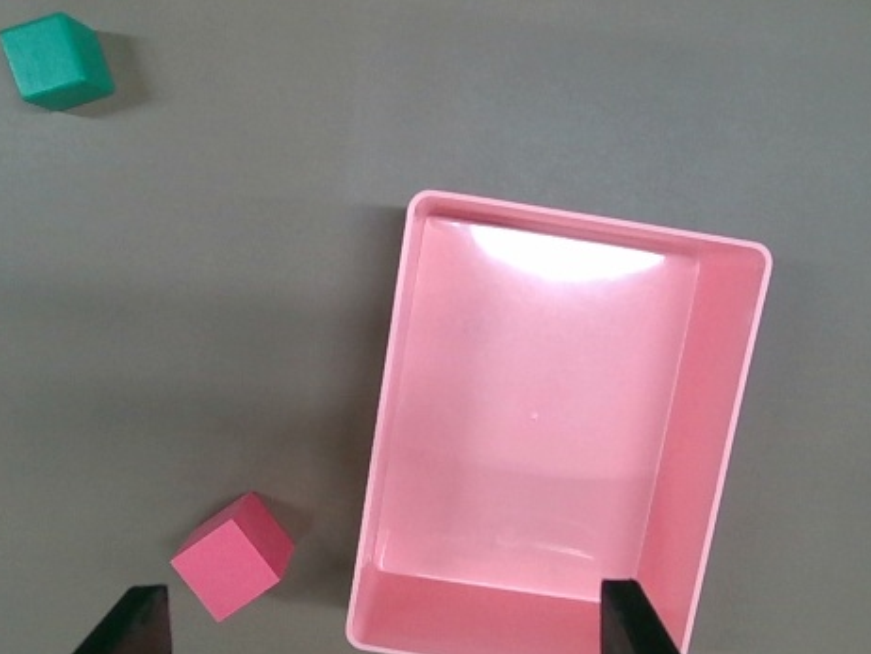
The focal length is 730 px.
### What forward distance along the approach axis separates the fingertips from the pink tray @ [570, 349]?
approximately 41.6 centimetres

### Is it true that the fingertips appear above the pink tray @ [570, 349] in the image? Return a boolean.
false

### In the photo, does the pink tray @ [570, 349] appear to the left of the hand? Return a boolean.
false

